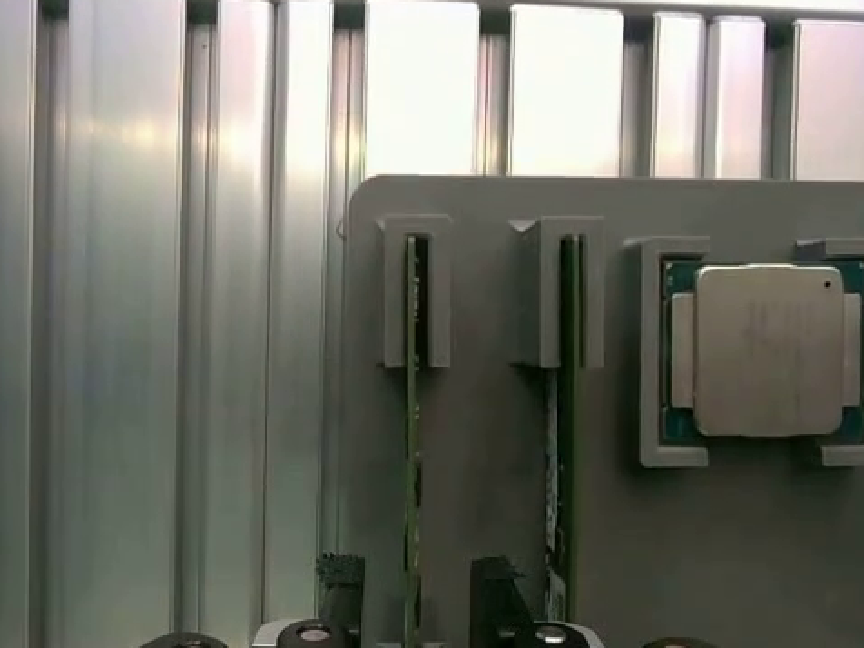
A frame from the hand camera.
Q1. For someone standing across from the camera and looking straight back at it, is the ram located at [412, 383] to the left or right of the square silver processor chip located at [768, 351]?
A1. right

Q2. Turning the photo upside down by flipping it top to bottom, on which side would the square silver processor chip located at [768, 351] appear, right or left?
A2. right

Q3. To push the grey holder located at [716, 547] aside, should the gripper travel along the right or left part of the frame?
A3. right

